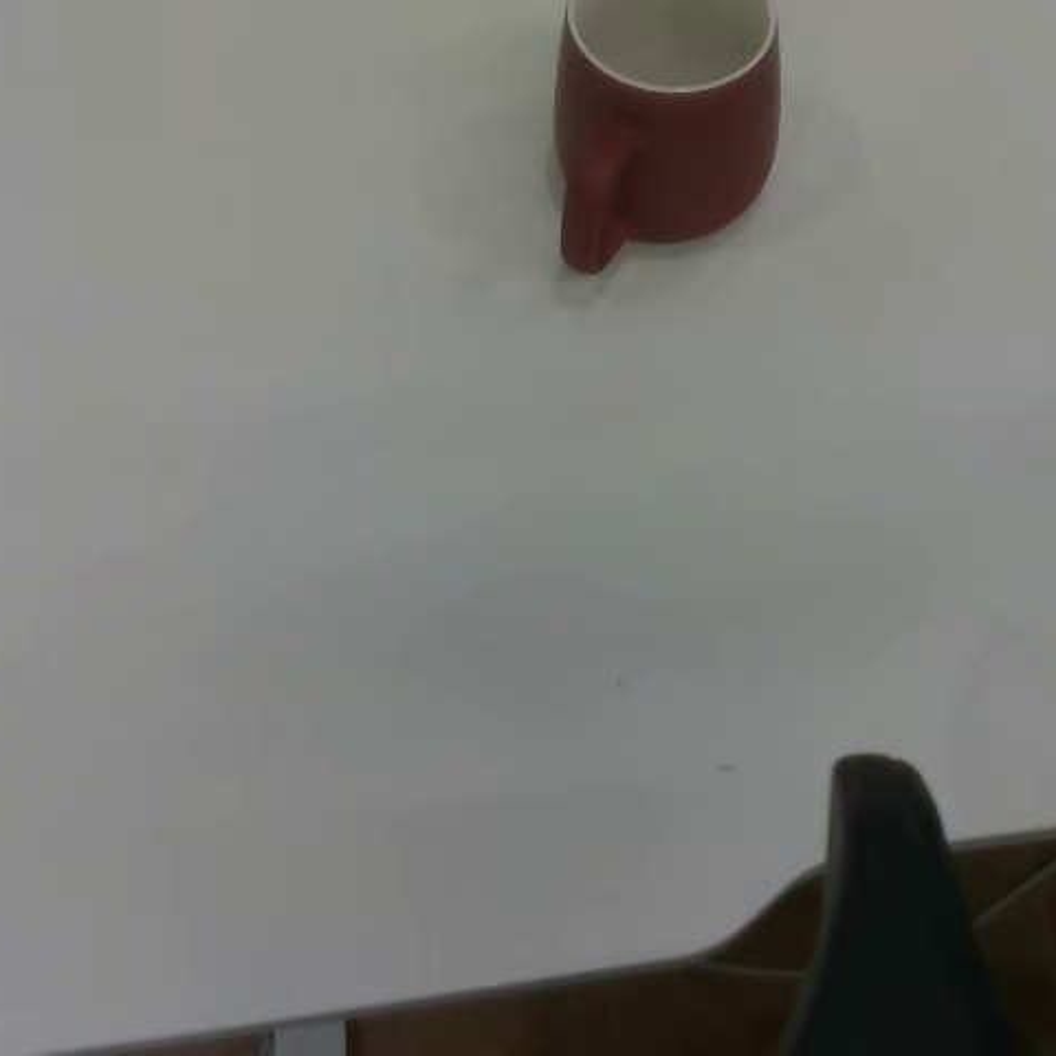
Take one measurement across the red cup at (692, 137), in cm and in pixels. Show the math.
Physical size ≈ 8.9 cm
Endpoints: (555, 137), (777, 137)
Apparent size = 777 - 555 = 222 px
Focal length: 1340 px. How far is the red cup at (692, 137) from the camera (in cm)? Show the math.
Distance = focal length · physical size / apparent size = 1340 · 8.9 / 222 = 53.7 cm
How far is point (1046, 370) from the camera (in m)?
0.542
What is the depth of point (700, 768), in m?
0.471
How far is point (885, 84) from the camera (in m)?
0.601
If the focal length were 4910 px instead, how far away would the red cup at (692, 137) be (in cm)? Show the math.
Distance = focal length · physical size / apparent size = 4910 · 8.9 / 222 = 196.8 cm
